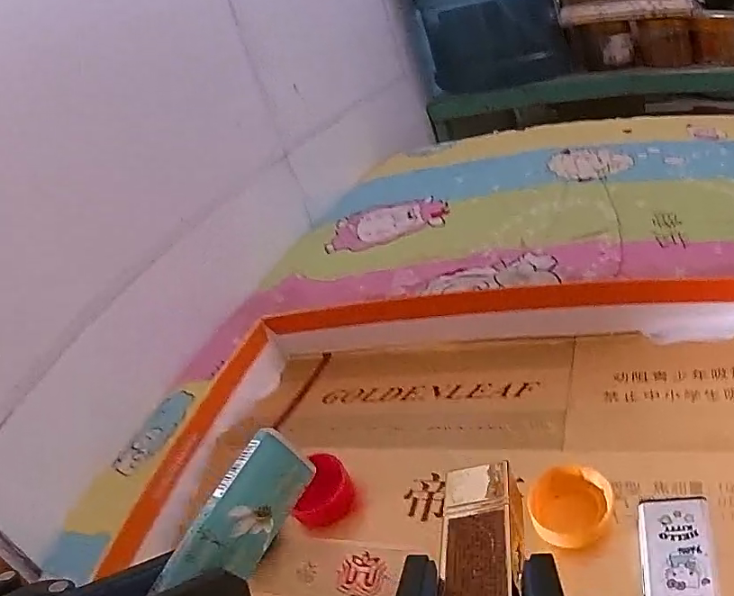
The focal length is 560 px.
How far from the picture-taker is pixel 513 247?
15.26 inches

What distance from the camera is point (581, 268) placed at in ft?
1.094

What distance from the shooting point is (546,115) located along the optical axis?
1099 mm

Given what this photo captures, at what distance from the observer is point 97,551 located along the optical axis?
264mm

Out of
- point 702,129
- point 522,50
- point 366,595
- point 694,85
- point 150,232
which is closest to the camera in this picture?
point 366,595

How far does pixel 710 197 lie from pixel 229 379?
1.236 feet

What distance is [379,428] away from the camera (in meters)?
0.260

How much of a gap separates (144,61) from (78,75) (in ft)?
0.236

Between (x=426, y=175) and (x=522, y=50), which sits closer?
(x=426, y=175)

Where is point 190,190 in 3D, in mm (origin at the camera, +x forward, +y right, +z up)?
(456, -153, 97)

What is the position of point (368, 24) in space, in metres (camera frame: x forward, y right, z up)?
(0.806, -0.018, 0.437)

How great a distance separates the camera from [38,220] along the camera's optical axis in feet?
1.056

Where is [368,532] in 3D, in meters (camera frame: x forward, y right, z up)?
(0.207, -0.001, -0.093)

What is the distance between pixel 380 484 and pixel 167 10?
0.448 meters

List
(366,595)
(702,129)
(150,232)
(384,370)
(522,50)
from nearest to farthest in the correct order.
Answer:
(366,595) → (384,370) → (150,232) → (702,129) → (522,50)

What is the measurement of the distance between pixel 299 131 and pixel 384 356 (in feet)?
1.269

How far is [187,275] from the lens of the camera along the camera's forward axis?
444 millimetres

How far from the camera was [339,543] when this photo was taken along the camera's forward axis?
0.208 meters

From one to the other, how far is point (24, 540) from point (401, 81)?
33.63 inches

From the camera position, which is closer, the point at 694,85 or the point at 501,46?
the point at 694,85

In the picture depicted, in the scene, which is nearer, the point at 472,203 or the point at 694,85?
the point at 472,203

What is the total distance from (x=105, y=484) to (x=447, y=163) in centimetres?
49.6

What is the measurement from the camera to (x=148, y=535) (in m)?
0.235
